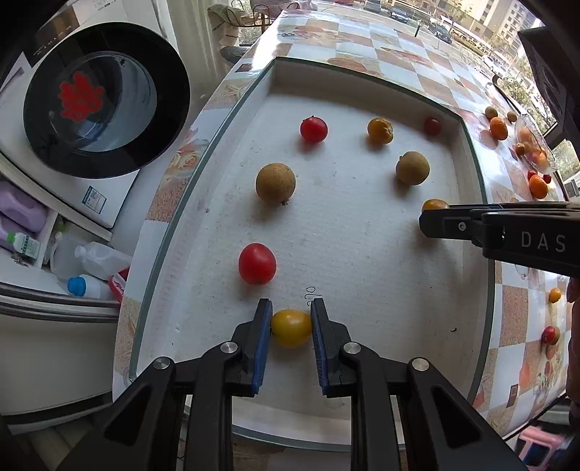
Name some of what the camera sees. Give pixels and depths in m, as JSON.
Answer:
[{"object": "dark red tomato", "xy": [432, 125], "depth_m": 0.173}, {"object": "yellow tomato", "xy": [291, 327], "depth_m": 0.109}]

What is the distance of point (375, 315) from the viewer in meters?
0.130

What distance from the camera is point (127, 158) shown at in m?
0.492

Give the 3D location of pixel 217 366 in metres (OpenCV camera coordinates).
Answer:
(-0.026, 0.042, 0.067)

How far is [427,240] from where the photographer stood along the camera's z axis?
0.146 metres

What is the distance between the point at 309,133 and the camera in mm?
154

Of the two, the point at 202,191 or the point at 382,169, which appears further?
the point at 382,169

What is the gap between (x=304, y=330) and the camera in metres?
0.111

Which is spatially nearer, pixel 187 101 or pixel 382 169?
pixel 382 169

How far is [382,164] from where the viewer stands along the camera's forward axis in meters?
0.164

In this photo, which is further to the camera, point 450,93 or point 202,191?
point 450,93

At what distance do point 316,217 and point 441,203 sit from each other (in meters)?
0.093

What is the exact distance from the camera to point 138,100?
0.419m

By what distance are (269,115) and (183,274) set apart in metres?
0.154

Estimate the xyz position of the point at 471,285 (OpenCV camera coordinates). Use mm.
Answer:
(137, 29, 128)

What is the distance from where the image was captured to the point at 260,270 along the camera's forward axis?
11.7 centimetres

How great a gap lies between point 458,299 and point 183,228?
0.201 metres

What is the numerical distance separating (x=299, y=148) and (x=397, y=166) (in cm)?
7.8
